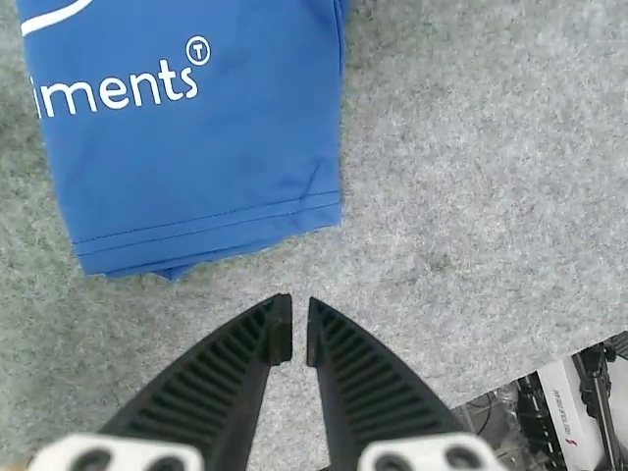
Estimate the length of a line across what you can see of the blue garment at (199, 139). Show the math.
Actual span ≈ 13.7 cm
Opposite edges: (44, 139), (339, 139)
Apparent span = 339 - 44 = 295 px
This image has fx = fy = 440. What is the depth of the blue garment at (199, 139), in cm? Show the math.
Distance = focal length × actual span / apparent span = 440 × 13.7 / 295 = 20.4 cm
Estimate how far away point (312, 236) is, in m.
0.257
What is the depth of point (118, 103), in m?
0.203
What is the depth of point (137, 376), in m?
0.258
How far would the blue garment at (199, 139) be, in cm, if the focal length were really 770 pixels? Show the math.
Distance = focal length × actual span / apparent span = 770 × 13.7 / 295 = 35.8 cm
